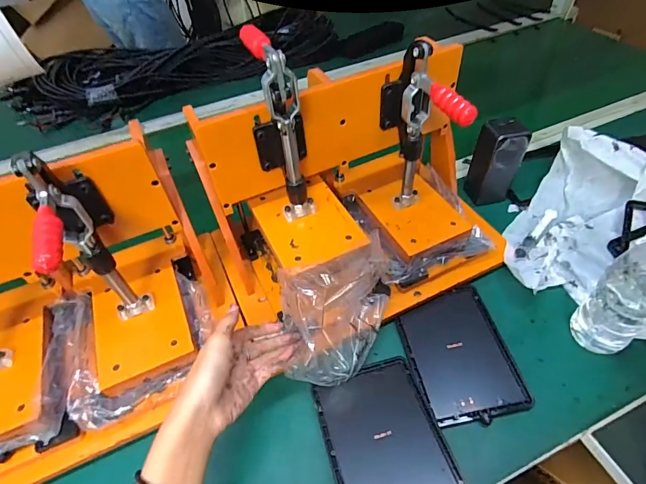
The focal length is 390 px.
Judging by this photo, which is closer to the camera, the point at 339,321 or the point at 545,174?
the point at 339,321

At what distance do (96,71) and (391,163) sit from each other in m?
0.838

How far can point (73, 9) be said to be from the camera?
2.047 metres

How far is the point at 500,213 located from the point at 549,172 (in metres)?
0.102

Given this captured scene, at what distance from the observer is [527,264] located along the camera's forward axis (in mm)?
545

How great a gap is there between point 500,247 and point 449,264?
0.081 metres

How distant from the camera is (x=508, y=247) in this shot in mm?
561

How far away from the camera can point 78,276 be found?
51.9 centimetres

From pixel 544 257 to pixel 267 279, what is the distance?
37.8cm

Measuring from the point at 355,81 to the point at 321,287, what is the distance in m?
0.233

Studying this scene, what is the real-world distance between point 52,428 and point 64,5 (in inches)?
92.50

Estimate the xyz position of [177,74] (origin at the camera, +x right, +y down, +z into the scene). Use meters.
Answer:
(-0.354, -0.407, 0.955)

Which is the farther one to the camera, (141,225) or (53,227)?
(141,225)

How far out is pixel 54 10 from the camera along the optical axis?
1944 mm

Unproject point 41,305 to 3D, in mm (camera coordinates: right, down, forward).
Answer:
(-355, 81, 497)

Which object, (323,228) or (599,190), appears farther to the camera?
(599,190)

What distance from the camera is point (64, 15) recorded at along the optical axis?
6.613 feet

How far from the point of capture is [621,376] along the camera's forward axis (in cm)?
44.9

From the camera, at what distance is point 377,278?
1.613ft

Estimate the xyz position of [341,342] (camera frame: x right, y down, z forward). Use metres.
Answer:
(0.022, 0.119, 0.467)

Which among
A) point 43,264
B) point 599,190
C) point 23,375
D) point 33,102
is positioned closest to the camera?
point 43,264

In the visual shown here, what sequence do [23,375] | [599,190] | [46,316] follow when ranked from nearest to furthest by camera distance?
[23,375] < [46,316] < [599,190]

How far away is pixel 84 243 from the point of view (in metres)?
0.381
